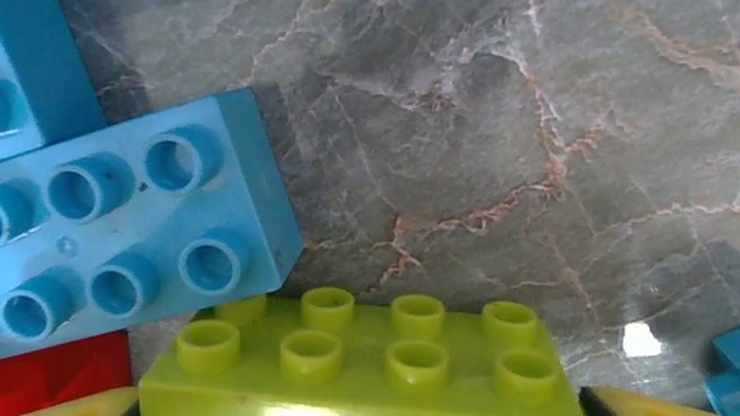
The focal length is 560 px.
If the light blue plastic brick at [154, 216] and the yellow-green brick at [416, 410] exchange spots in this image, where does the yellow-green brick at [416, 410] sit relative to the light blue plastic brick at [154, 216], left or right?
left
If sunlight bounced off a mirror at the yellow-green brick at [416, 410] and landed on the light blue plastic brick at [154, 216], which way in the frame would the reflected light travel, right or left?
left
